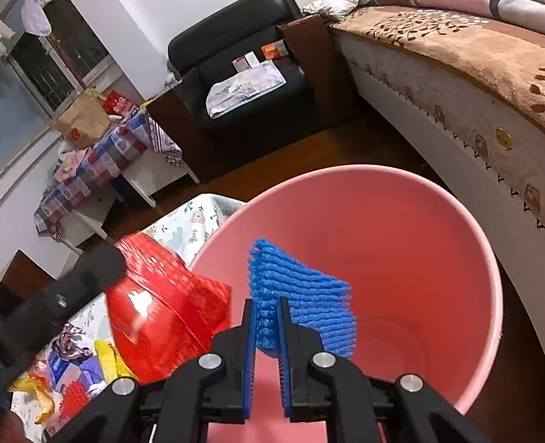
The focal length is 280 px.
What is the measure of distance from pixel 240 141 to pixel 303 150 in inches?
11.99

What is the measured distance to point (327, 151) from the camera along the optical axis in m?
1.18

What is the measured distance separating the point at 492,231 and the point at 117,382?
0.65 metres

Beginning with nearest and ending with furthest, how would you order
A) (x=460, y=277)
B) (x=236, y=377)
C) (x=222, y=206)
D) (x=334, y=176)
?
(x=236, y=377)
(x=460, y=277)
(x=334, y=176)
(x=222, y=206)

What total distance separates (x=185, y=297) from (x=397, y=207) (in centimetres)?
16.4

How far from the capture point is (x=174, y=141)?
128.6 centimetres

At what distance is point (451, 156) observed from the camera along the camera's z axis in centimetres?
55.2

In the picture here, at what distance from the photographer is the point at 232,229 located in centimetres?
23.9

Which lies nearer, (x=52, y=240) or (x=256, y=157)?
(x=256, y=157)

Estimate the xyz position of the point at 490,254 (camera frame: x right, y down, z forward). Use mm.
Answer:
(115, 15, 114)

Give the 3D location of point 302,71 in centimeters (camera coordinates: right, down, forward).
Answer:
(13.1, -65.3, 109.5)

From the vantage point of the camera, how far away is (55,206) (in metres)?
1.48

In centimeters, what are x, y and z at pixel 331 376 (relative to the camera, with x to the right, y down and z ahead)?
(1.7, 4.3, 6.9)

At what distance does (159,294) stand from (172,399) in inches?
3.39

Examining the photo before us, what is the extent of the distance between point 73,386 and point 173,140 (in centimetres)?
124.6

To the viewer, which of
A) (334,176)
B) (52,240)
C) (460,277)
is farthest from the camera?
(52,240)

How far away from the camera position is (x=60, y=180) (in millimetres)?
1424

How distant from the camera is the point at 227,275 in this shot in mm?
239

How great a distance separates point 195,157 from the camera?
4.459 feet

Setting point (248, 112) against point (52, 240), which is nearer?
point (248, 112)

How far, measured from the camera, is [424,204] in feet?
0.57

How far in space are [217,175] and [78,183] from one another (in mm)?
883
